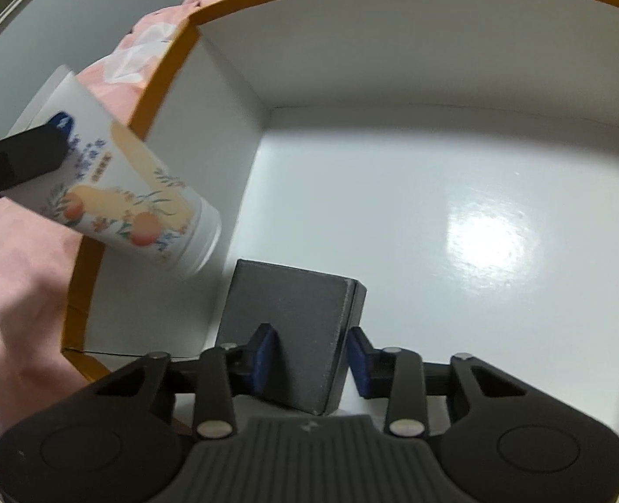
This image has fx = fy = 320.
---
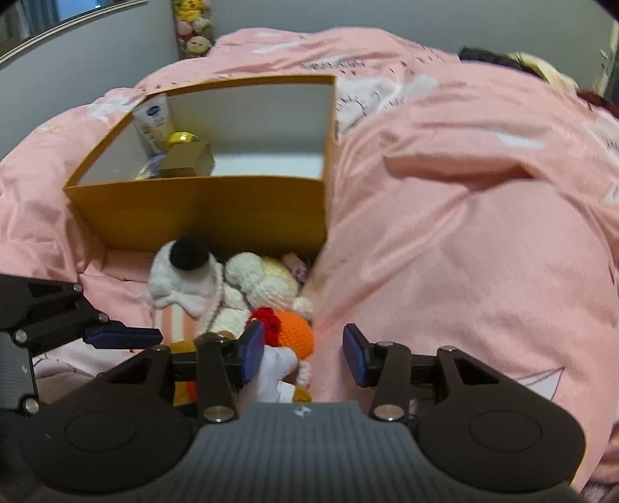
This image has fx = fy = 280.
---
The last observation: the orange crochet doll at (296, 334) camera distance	0.200 m
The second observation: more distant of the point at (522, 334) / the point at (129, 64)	the point at (129, 64)
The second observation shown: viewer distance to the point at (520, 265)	0.125 m
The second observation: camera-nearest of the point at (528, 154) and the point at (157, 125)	the point at (528, 154)
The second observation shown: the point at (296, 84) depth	0.328 m
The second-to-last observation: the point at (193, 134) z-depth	0.191 m
